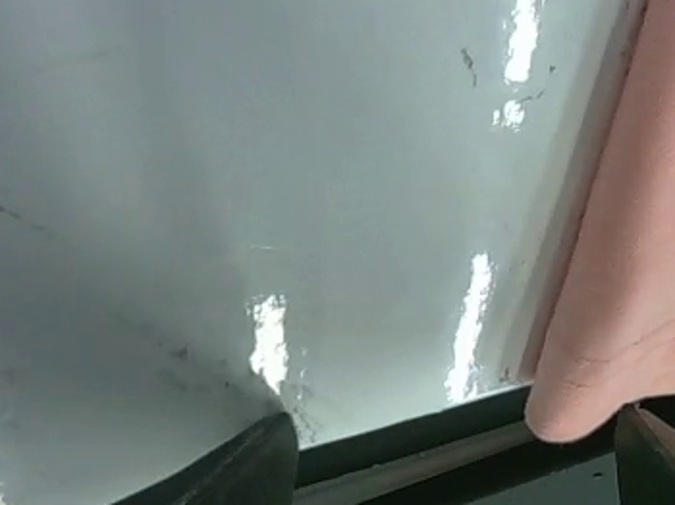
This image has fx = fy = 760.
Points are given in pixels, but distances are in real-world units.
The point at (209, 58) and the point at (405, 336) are 68 millimeters apart.
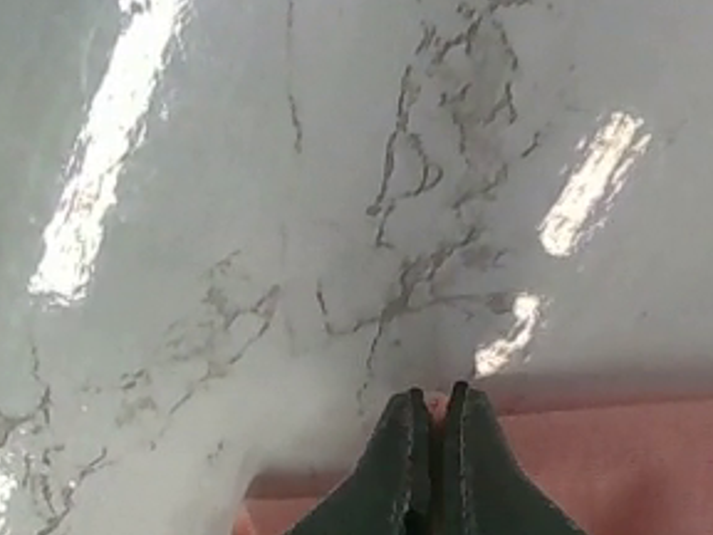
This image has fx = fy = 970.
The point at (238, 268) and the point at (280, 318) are 10 millimeters apart.
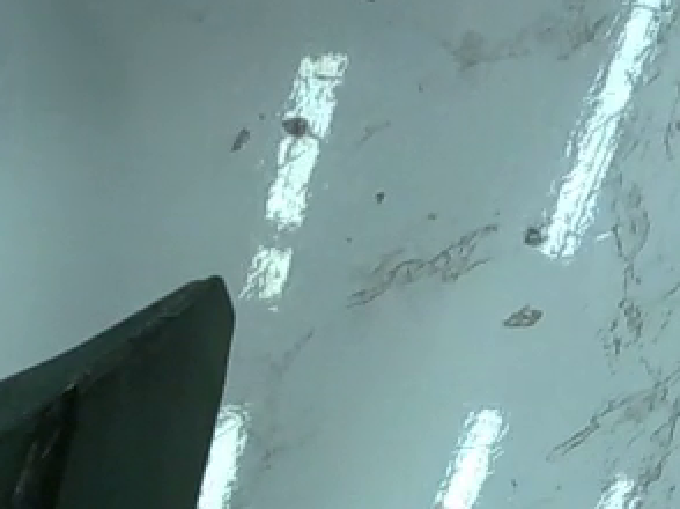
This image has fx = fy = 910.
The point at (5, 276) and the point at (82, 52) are 51 millimeters apart.
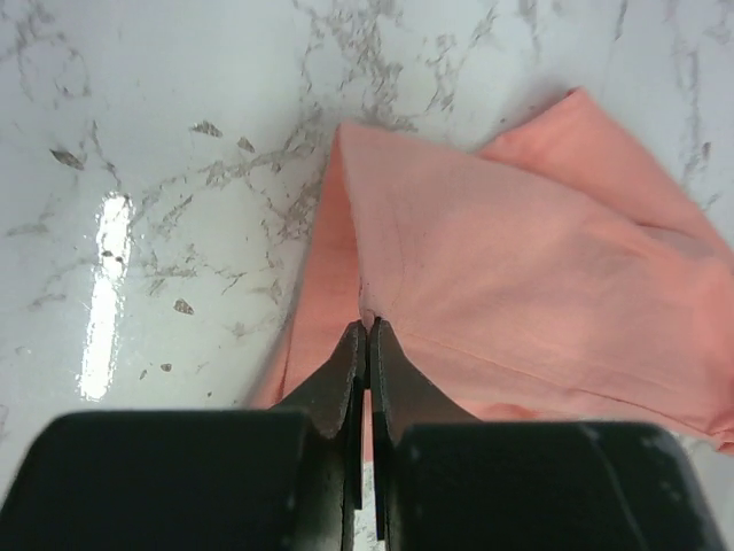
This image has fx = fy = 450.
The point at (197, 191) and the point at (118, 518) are 218 millimeters apart.
